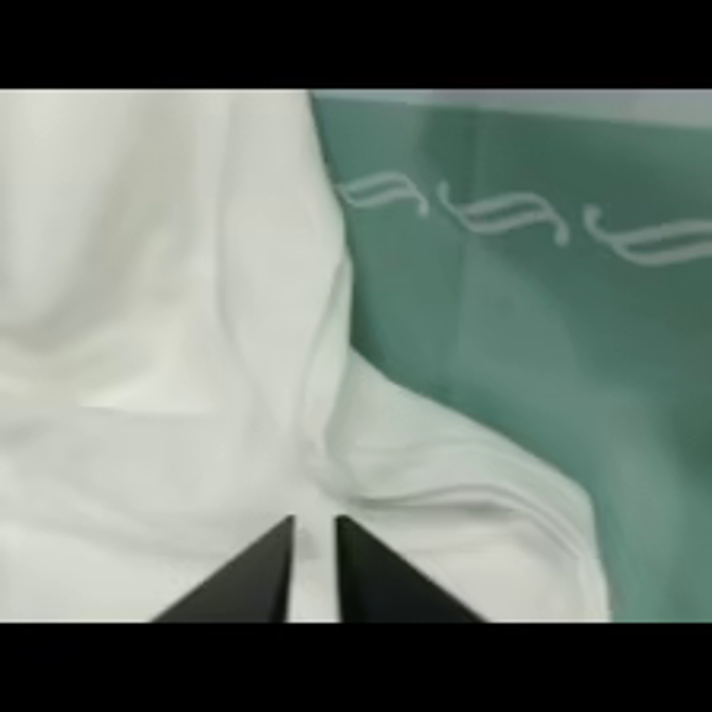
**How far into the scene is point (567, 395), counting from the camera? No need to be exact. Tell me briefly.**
Its depth is about 15 cm.

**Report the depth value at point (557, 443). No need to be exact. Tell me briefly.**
I'd estimate 15 cm.

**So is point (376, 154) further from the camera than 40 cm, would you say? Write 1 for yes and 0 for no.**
0

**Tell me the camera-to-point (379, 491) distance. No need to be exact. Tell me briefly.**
Depth: 18 cm.

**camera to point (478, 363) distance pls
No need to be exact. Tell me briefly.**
16 cm, roughly.

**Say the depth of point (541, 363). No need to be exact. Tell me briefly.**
Maybe 15 cm.

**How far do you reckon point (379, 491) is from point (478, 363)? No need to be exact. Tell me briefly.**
I'd say 4 cm.

